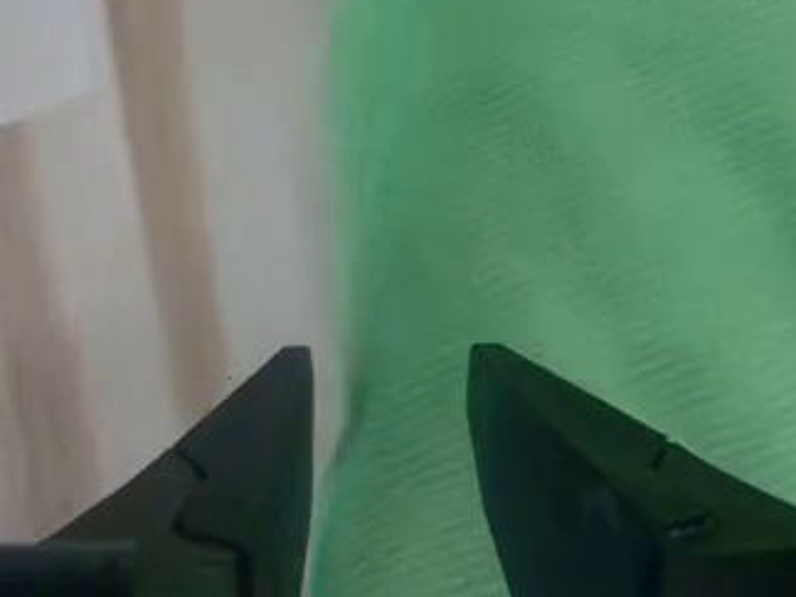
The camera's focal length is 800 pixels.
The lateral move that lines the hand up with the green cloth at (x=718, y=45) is 5.1 cm right.
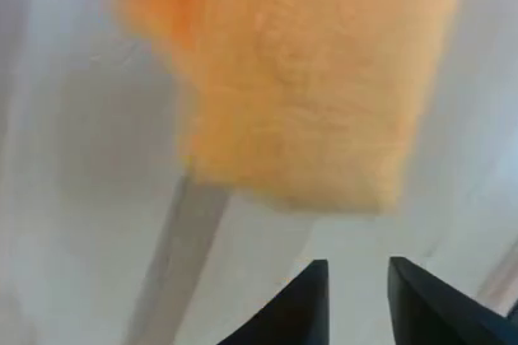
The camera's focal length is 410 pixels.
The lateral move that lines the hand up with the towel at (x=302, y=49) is 1.5 cm left.
